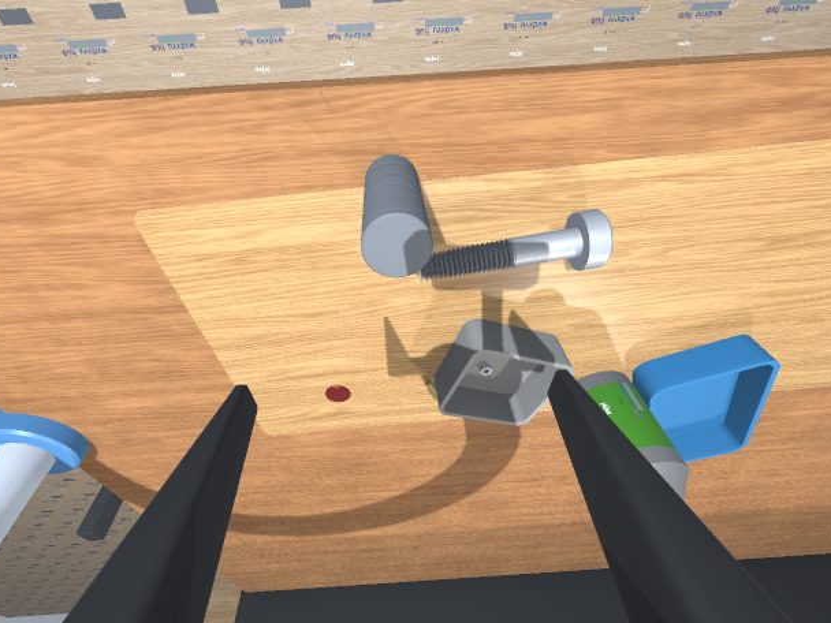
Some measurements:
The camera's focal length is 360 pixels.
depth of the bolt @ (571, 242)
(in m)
Estimated at 0.229 m.

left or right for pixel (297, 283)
Left, as far as I can tell.

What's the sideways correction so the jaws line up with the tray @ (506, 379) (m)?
For the tray @ (506, 379): 0.109 m right.

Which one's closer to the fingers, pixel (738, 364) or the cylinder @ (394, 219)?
The cylinder @ (394, 219) is closer.

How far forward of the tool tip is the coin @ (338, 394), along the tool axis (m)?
Roughly 0.150 m.

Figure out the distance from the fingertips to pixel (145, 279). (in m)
I estimate 0.247 m.

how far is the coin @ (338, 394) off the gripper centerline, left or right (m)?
0.057 m left, more or less.

